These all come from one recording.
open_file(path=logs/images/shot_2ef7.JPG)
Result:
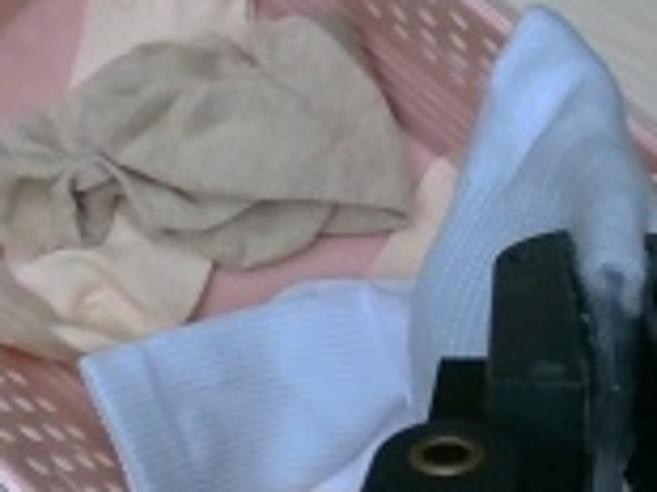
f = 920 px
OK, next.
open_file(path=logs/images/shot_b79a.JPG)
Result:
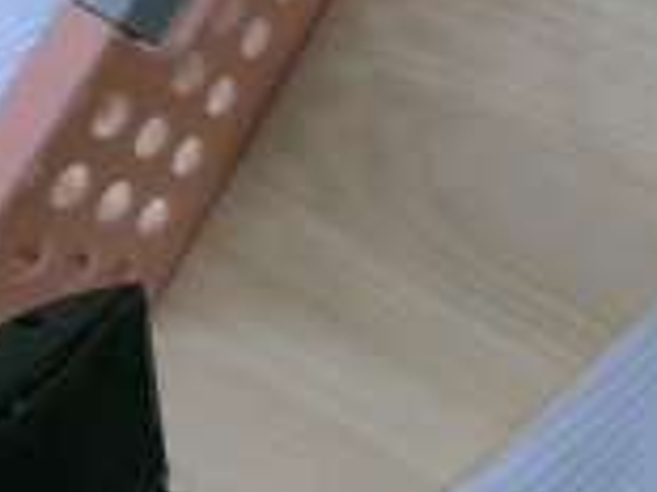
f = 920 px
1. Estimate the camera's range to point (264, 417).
About 22.0 cm.
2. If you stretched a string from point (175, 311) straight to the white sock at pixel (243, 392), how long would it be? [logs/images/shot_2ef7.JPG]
About 5.1 cm.
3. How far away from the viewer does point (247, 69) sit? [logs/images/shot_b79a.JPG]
About 21.4 cm.
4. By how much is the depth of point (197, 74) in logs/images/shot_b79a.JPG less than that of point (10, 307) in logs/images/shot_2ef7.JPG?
18.7 cm.
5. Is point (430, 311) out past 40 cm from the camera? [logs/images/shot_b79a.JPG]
No.
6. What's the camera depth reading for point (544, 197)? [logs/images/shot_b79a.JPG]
About 20.6 cm.
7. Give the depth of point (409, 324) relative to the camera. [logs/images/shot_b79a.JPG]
About 21.2 cm.
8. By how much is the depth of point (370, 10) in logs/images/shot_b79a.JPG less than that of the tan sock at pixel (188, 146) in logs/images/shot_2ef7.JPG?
13.9 cm.
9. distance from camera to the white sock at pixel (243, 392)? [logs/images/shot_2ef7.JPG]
About 34.0 cm.
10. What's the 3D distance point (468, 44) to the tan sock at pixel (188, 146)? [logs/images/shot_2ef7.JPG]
About 11.3 cm.
